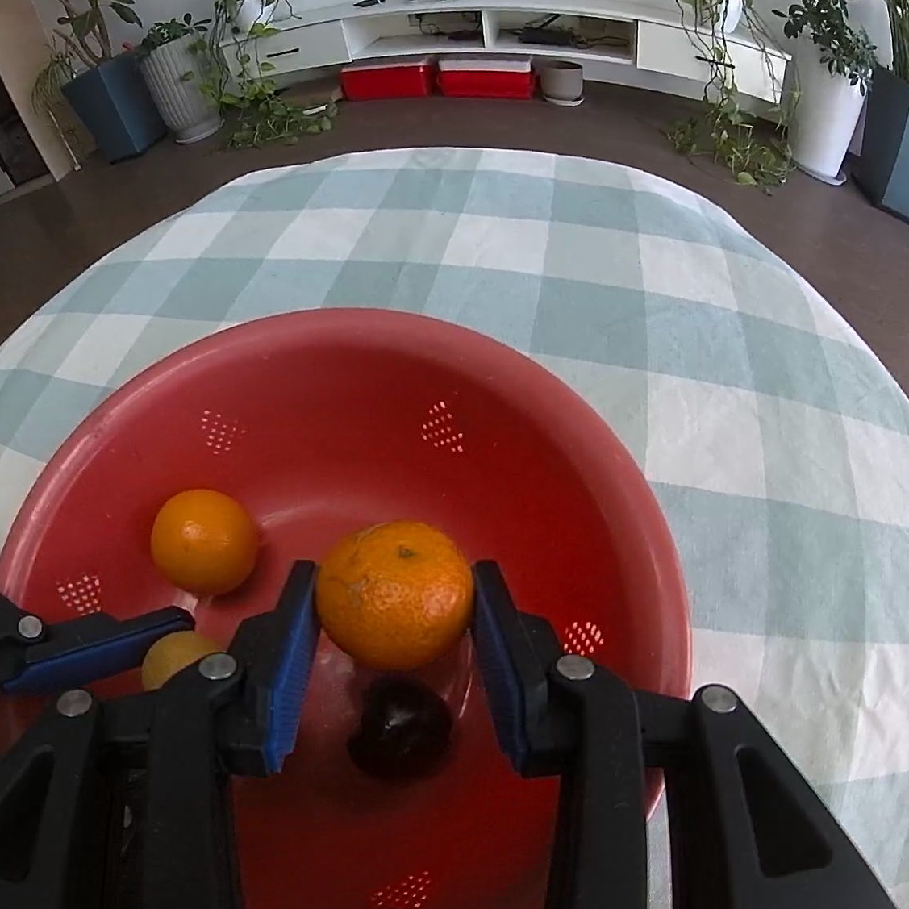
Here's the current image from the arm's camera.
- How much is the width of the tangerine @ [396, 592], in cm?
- Approx. 3.4 centimeters
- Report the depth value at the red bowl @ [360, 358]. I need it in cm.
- Approx. 15.2 centimeters
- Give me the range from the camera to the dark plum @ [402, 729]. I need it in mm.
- Approx. 113 millimeters
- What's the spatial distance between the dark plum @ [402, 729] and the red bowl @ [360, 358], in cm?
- Approx. 10.8 centimeters
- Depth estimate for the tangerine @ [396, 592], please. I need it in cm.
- Approx. 9.8 centimeters
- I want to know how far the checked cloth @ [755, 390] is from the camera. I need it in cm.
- Approx. 17.1 centimeters
